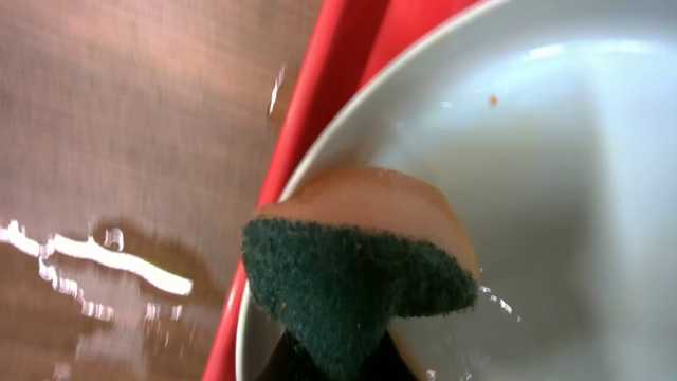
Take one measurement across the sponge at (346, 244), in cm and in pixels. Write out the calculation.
True size ~ 3.3 cm
Edge pixels: (307, 185), (394, 317)
Size in the image = sqrt((394 - 307)**2 + (317 - 185)**2) = 158 px
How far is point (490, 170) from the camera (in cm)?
9.2
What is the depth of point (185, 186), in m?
0.093
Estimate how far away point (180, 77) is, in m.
0.086
